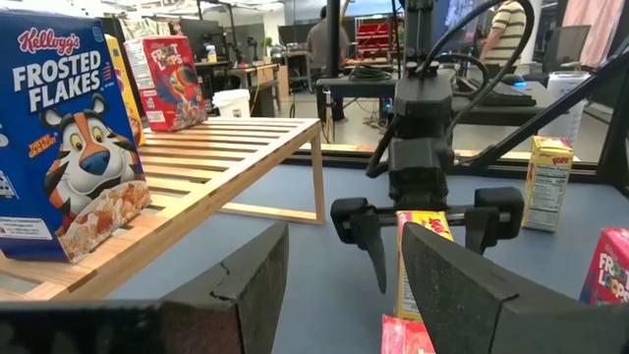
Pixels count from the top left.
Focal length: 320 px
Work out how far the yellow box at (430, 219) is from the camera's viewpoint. 10.5 inches
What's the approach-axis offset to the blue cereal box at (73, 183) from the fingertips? 2.2 inches
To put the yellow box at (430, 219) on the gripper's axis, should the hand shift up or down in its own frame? Down
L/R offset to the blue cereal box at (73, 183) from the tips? Left by 5.4 inches
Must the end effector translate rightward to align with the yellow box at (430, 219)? Yes
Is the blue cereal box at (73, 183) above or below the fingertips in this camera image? Above
